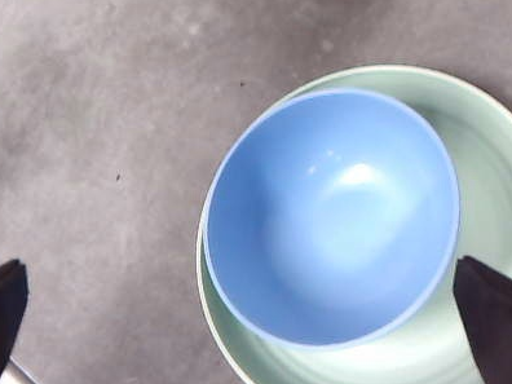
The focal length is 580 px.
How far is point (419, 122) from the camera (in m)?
0.279
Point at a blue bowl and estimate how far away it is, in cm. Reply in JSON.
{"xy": [331, 221], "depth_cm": 34.6}
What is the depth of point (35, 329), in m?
0.426
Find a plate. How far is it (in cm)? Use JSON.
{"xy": [406, 380], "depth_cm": 29.7}
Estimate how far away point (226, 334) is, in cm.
32.8
